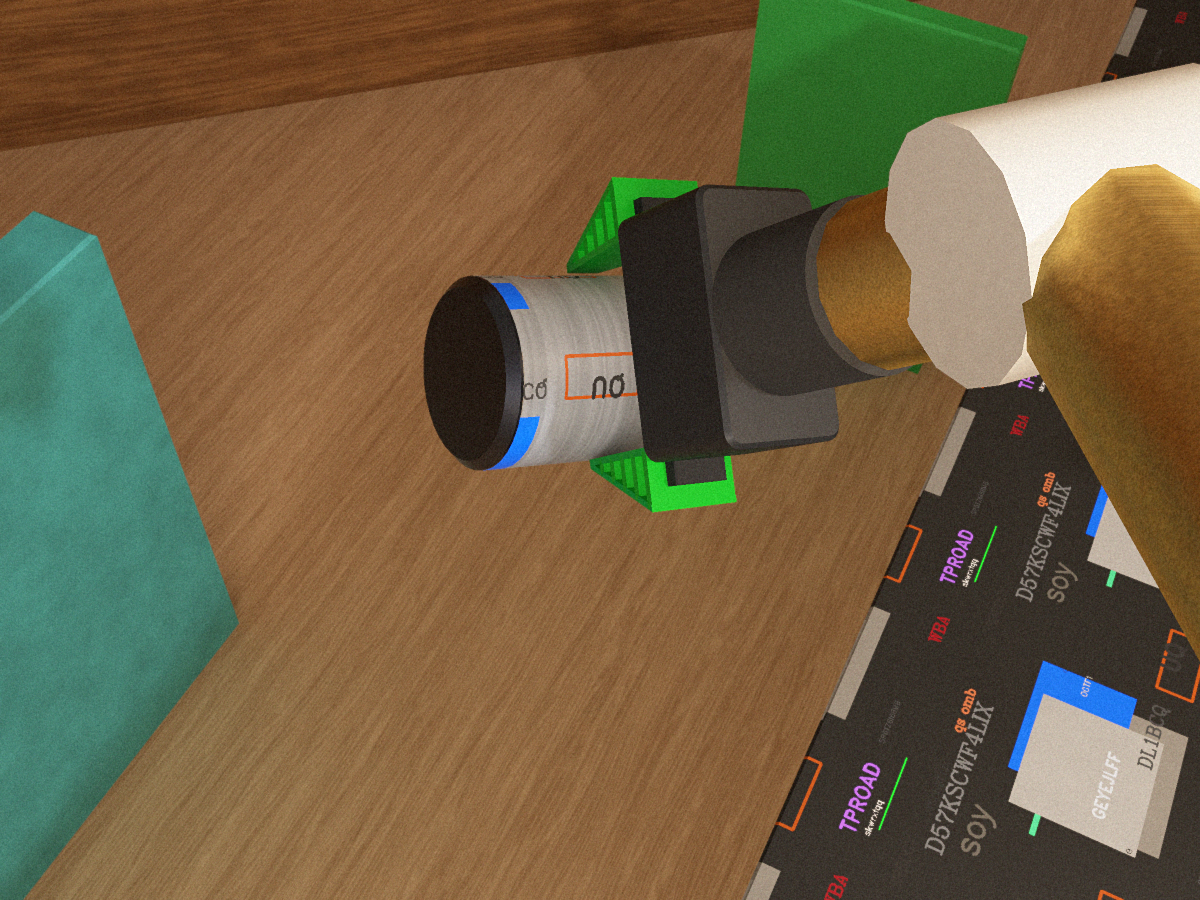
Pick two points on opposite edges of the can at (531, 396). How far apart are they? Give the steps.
True size ~ 7.1 cm
Edges: (520, 275), (538, 464)
Size in pixels = sqrt((538 - 520)**2 + (464 - 275)**2) = 190 px
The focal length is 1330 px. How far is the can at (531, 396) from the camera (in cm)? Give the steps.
Distance = focal length * true size / size in pixels = 1330 * 7.1 / 190 = 49.7 cm
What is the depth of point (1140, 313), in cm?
26.4
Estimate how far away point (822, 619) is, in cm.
187.1
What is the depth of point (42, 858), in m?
1.60
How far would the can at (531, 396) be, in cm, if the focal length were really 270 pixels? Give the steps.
Distance = focal length * true size / size in pixels = 270 * 7.1 / 190 = 10.1 cm
